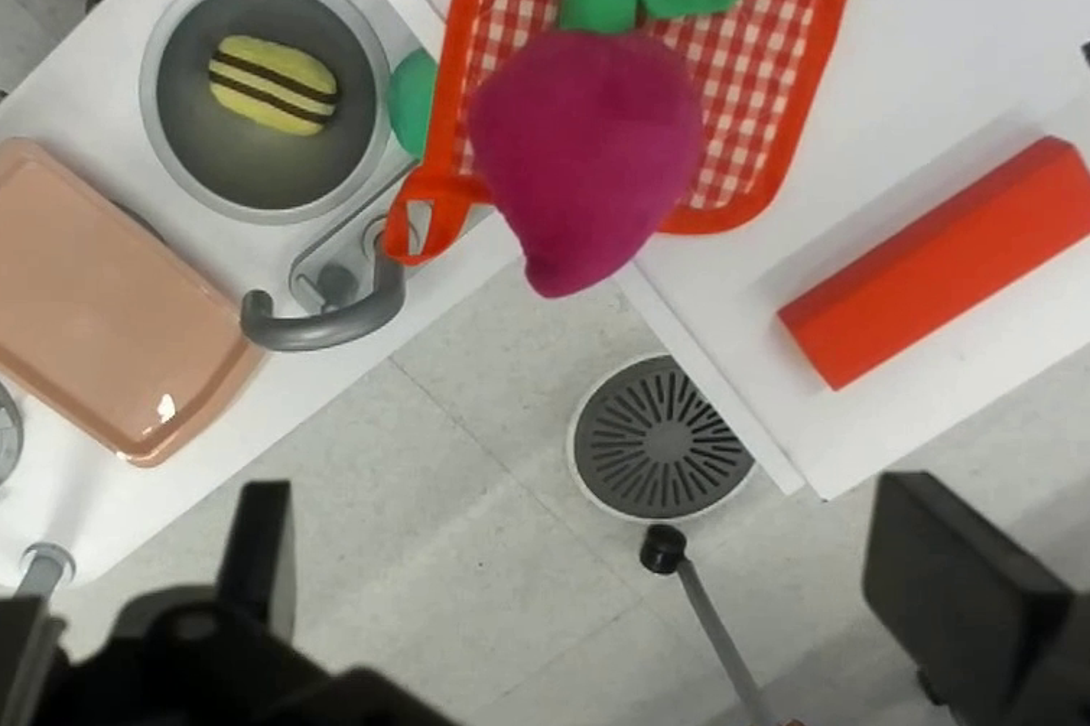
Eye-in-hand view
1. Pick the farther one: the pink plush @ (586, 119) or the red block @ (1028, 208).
The more distant is the red block.
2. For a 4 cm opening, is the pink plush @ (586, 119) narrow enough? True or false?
False.
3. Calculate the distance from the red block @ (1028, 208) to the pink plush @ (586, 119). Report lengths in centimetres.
About 14.1 cm apart.
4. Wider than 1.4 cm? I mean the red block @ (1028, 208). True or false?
True.
